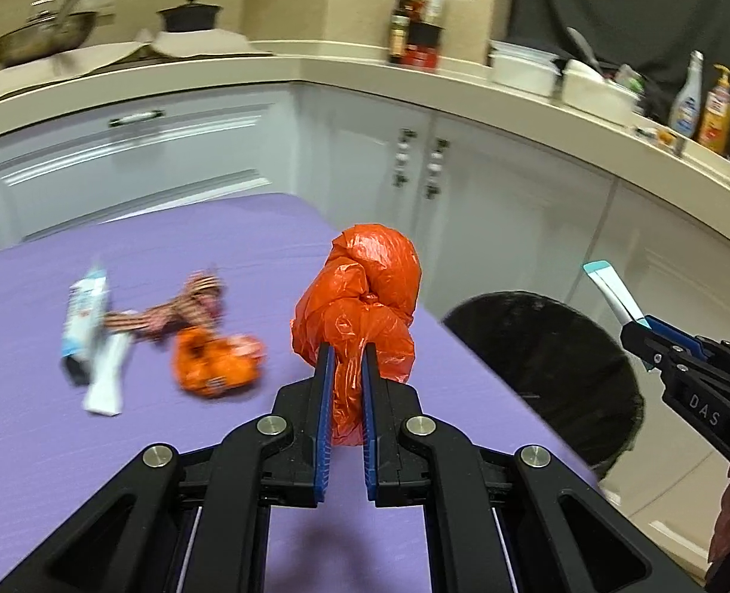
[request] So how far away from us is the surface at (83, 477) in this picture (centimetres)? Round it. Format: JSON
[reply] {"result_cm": 15}
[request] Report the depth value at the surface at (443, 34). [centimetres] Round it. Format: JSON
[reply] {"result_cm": 100}
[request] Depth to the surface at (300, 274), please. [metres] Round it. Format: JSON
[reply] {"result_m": 0.34}
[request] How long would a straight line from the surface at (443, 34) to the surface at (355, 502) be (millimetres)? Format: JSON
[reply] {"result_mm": 1321}
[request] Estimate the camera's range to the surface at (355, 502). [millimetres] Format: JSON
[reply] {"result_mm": 182}
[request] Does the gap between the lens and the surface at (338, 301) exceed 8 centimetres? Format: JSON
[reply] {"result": true}
